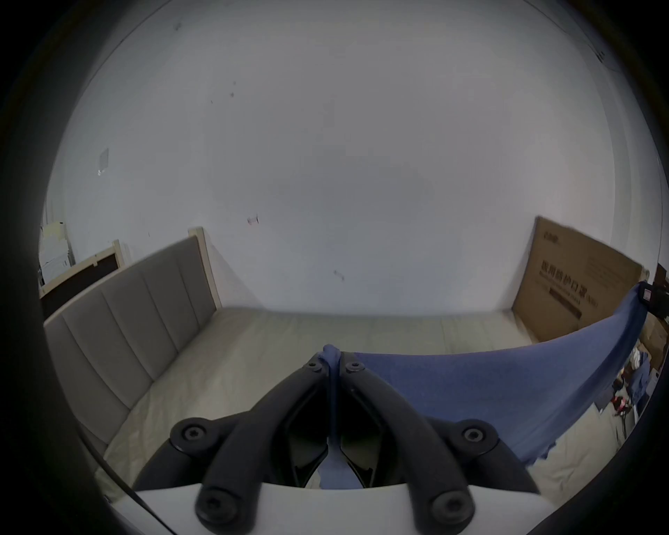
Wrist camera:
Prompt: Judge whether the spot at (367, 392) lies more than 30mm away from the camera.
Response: Yep.

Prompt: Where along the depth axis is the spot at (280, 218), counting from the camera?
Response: Around 693mm.

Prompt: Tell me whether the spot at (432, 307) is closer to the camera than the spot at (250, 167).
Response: Nope.

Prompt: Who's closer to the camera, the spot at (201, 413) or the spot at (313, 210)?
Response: The spot at (201, 413).

